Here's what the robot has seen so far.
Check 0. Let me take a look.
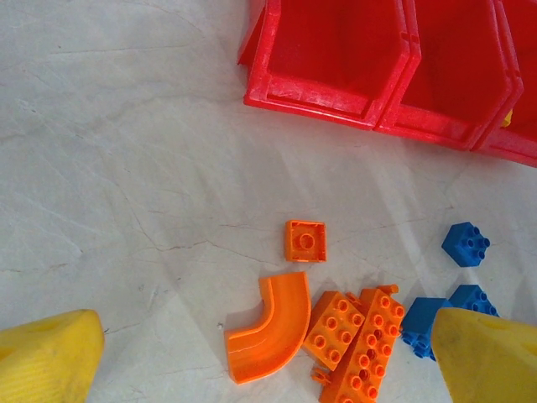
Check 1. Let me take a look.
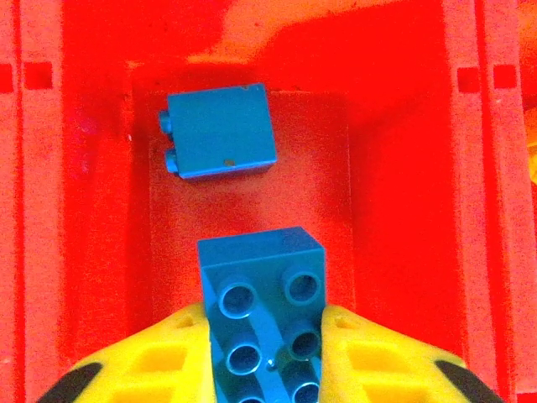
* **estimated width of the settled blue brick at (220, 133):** 3.9 centimeters
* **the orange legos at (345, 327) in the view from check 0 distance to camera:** 24.6 centimeters
